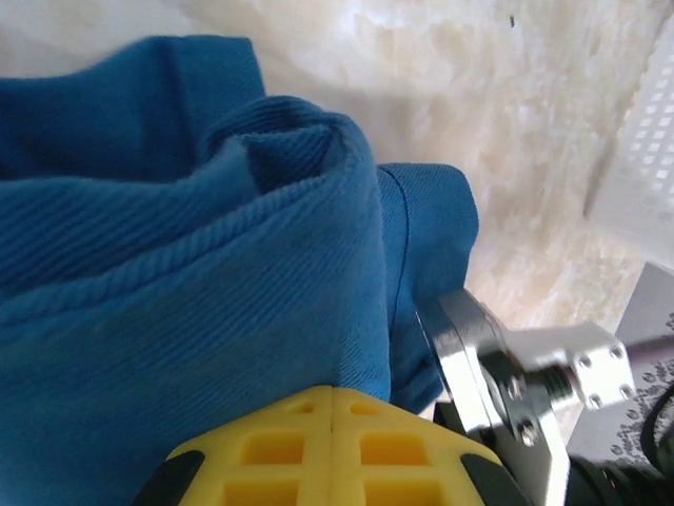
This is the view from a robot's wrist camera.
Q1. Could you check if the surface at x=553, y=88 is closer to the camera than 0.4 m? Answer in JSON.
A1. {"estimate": true}

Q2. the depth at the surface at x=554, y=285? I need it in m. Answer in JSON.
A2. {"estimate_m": 0.381}

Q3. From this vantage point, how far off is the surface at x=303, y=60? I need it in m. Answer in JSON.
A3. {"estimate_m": 0.159}

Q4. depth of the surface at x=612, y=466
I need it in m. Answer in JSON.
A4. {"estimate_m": 0.177}

